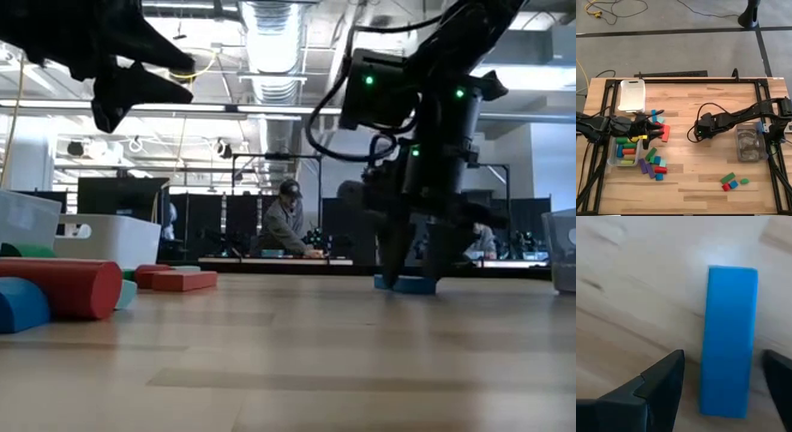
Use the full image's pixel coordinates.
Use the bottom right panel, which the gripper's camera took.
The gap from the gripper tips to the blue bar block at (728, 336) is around 1.6 cm.
